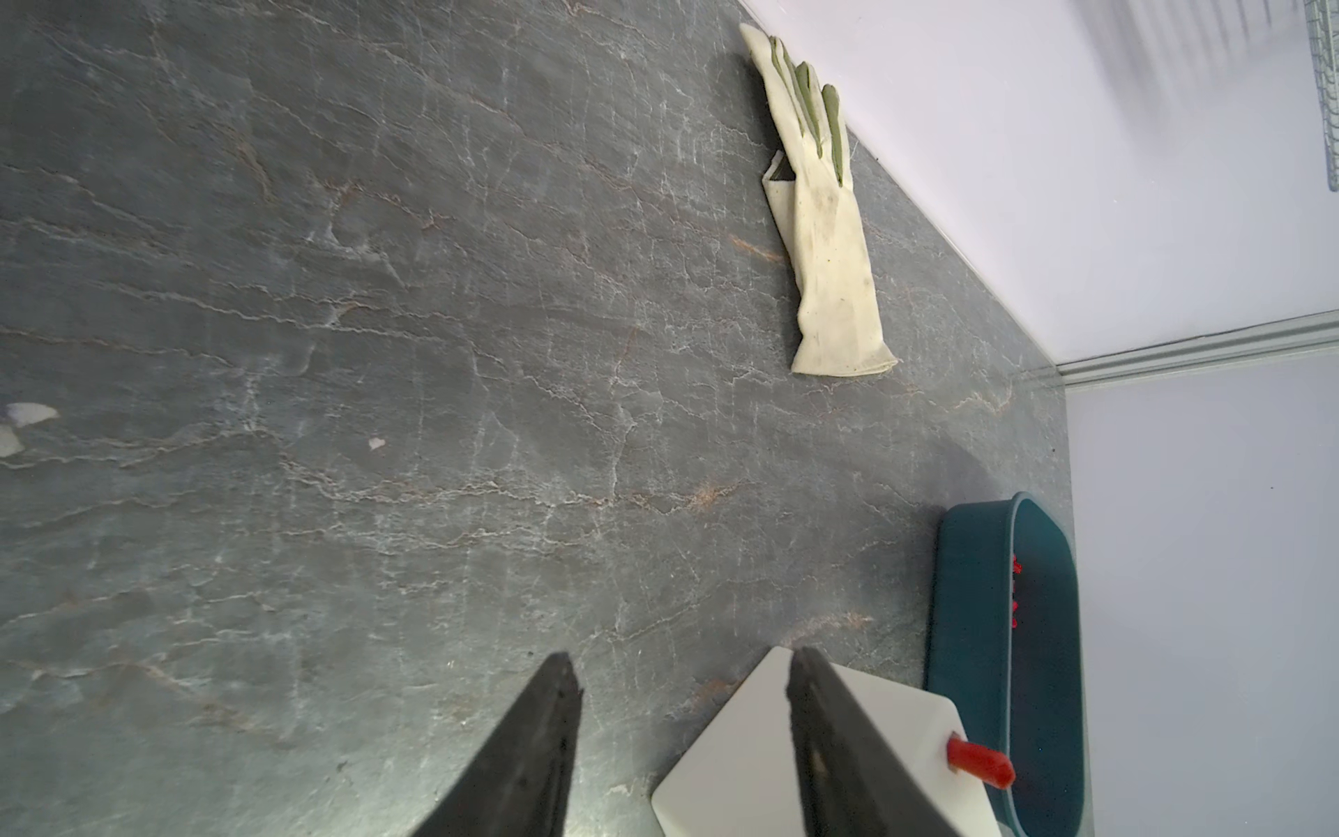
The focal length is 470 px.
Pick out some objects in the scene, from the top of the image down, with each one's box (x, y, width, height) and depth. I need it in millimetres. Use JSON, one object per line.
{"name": "cream glove", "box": [740, 24, 158, 353], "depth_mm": 337}
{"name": "teal plastic bin", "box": [925, 492, 161, 345], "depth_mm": 347}
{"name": "white box", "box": [651, 647, 350, 190], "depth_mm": 218}
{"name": "red cylindrical object", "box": [947, 734, 69, 56], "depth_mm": 174}

